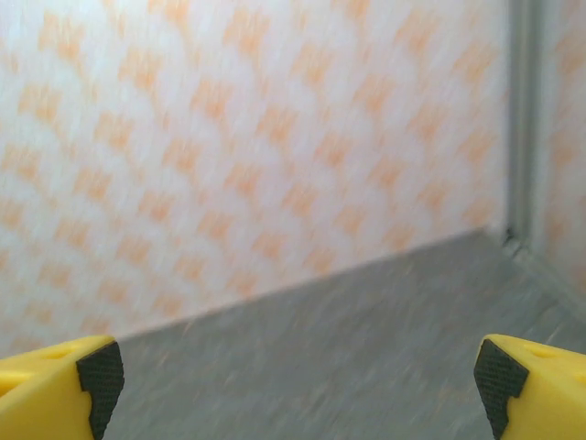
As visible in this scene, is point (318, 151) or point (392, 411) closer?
point (392, 411)

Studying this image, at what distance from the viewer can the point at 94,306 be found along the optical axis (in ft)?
2.062

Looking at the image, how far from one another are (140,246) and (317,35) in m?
0.416

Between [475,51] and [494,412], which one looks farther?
[475,51]

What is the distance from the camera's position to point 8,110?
463mm

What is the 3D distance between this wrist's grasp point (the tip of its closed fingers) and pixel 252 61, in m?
0.445

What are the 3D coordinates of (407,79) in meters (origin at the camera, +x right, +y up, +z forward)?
(0.154, 0.191, 0.494)

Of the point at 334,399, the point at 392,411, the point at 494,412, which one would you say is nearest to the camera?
the point at 494,412

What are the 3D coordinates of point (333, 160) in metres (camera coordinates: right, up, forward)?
(0.056, 0.085, 0.543)

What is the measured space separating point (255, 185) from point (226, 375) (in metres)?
0.283

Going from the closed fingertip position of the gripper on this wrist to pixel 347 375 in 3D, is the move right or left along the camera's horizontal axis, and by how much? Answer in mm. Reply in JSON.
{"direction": "right", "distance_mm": 66}

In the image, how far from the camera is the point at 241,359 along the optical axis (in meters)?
0.536

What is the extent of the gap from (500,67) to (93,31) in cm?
53.6

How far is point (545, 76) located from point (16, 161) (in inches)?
28.60

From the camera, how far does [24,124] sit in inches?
18.62

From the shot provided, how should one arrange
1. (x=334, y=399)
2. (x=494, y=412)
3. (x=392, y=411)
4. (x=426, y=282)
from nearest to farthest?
(x=494, y=412) → (x=392, y=411) → (x=334, y=399) → (x=426, y=282)

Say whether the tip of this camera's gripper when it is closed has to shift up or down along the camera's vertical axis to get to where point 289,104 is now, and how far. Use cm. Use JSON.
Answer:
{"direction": "up", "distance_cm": 19.1}

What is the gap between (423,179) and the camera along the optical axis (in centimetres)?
57.2

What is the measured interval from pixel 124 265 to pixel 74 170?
0.173 m

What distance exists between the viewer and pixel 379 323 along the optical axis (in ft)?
1.706

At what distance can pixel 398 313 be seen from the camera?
1.722 ft

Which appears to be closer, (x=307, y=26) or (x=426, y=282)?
(x=307, y=26)

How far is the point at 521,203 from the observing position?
1.894ft

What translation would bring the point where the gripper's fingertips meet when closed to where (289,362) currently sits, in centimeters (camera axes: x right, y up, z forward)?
(-1.0, -17.1, 41.3)

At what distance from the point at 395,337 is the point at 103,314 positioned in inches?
19.87

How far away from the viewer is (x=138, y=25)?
16.97 inches

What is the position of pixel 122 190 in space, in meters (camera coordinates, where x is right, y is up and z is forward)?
(-0.261, 0.040, 0.532)
